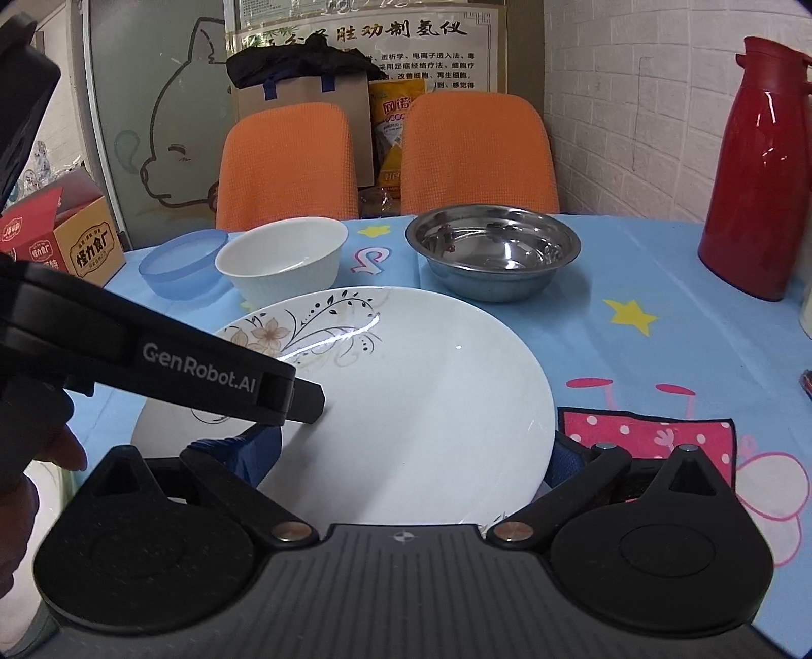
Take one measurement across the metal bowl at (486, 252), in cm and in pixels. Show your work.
Actual size ≈ 12.0 cm
Edge pixels: (410, 245), (570, 261)
Apparent size = √((570 − 410)² + (261 − 245)²) = 161 px
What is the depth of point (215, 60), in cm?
99.8
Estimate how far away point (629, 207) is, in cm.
70.1
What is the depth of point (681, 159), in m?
0.49
